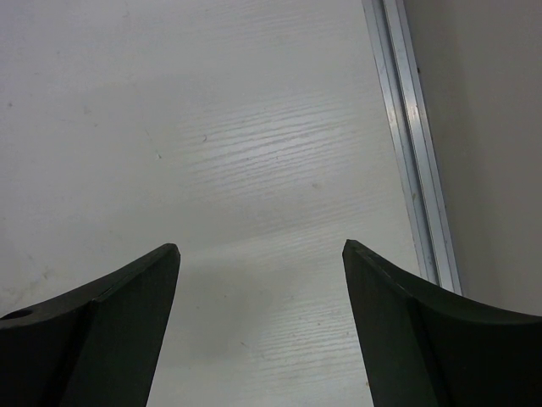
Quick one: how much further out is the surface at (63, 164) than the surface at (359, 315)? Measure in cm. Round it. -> 13 cm.
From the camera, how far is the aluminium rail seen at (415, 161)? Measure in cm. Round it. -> 27 cm.
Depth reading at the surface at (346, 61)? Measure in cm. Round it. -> 25 cm.
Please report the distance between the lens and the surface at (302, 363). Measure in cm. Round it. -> 26 cm.
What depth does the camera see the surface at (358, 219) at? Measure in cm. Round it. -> 25 cm.
